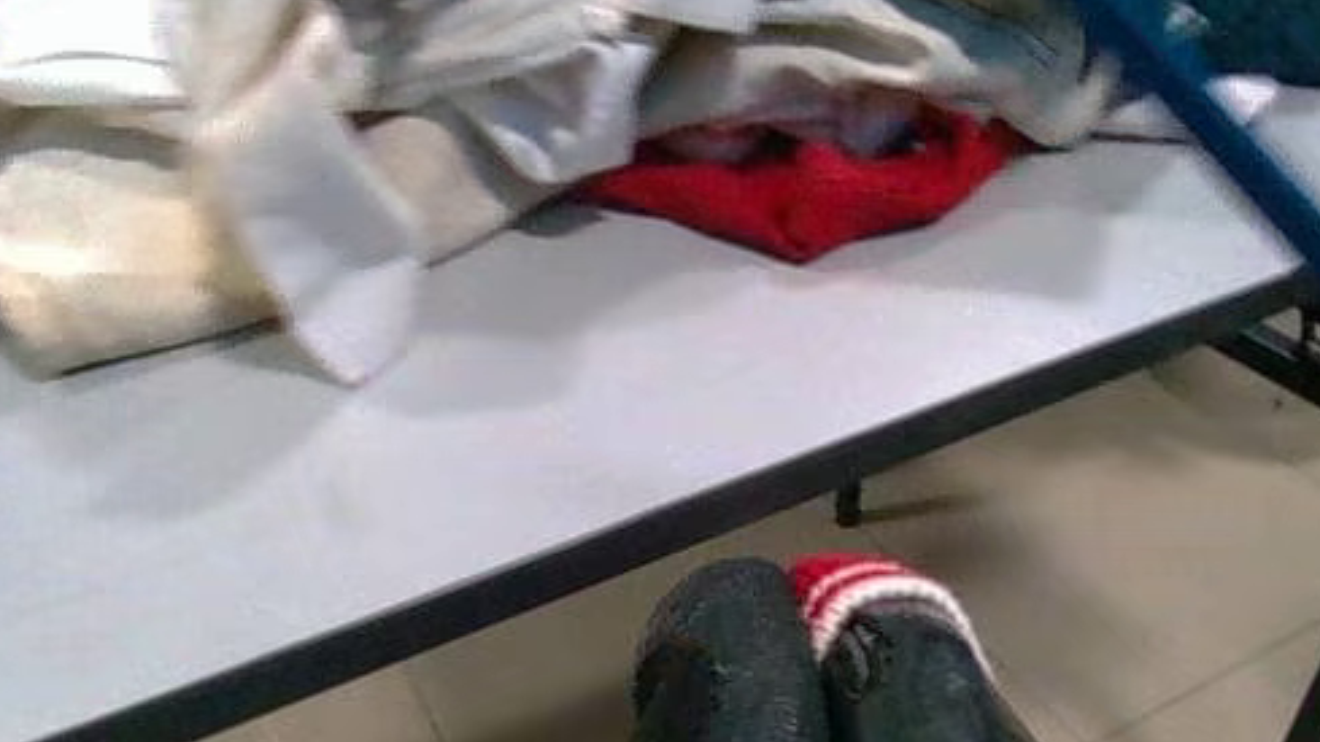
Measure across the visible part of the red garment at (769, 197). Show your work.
True size ≈ 12.9 cm
Edges: (632, 213), (994, 171)
Apparent size = √((994 - 632)² + (213 - 171)²) = 364 px
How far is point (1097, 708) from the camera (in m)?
1.06
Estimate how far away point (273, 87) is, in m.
0.28
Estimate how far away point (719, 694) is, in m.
0.07
